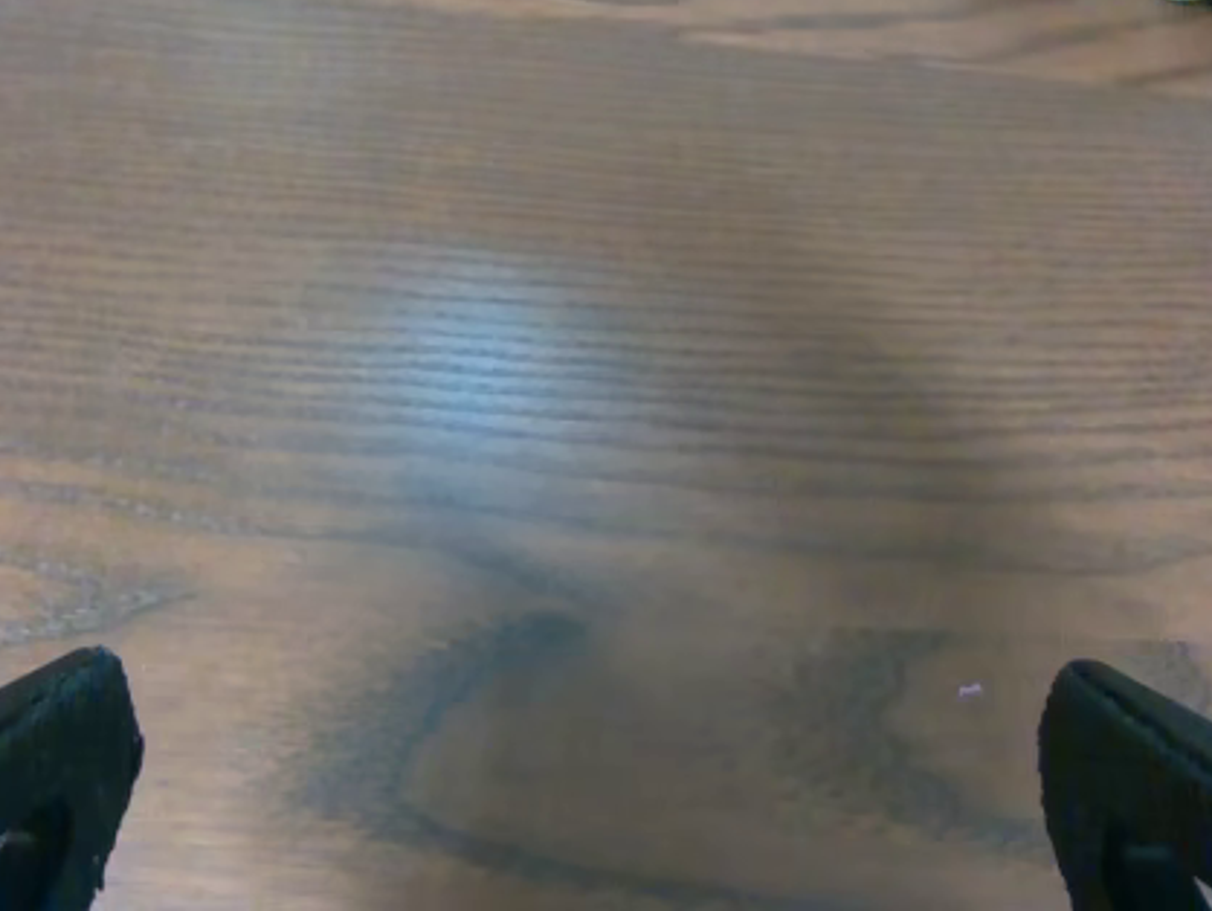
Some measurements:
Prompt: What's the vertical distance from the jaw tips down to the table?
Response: 3.6 in

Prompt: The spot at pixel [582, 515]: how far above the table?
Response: 0.0 in

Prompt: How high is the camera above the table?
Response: 7.5 in

